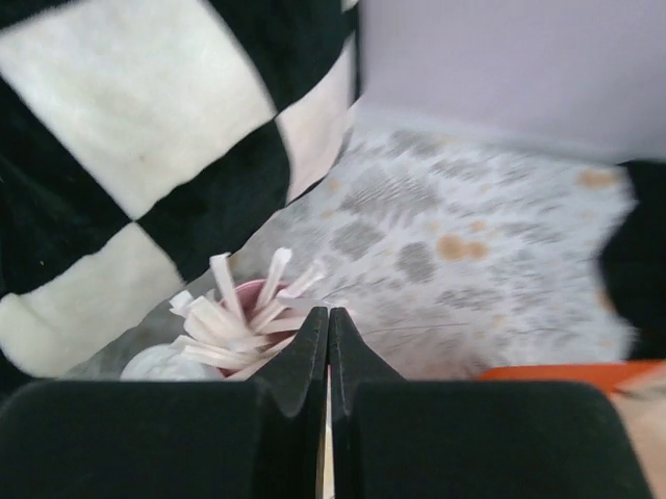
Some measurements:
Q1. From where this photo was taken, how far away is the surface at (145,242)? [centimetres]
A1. 37.2 cm.

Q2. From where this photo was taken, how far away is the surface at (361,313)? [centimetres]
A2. 59.2 cm.

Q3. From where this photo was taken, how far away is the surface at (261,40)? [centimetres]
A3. 35.7 cm.

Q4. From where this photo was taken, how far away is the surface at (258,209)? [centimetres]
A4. 44.6 cm.

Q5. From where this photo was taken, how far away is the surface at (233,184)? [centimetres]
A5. 40.0 cm.

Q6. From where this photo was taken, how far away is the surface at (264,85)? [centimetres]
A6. 37.0 cm.

